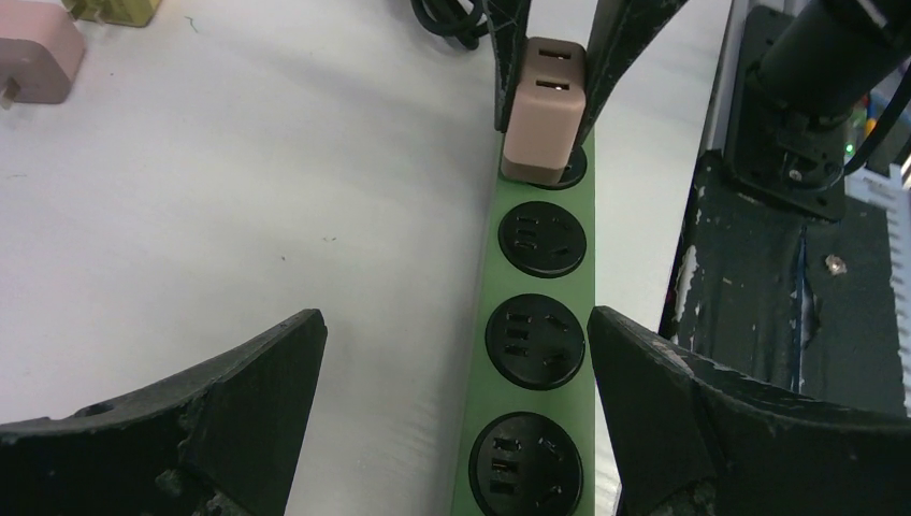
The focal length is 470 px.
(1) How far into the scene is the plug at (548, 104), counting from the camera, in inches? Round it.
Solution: It's roughly 7 in from the lens.
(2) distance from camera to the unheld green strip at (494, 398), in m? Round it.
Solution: Its depth is about 0.16 m.
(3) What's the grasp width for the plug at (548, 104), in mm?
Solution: Best guess: 25 mm.
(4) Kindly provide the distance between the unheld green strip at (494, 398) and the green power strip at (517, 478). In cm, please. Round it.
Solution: About 3 cm apart.
